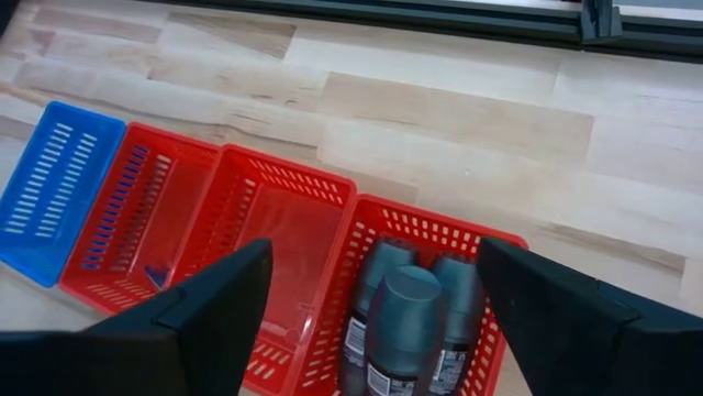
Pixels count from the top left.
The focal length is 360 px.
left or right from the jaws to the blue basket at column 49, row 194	left
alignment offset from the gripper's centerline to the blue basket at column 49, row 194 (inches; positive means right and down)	(-12.5, 2.7)
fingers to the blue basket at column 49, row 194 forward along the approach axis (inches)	9.5
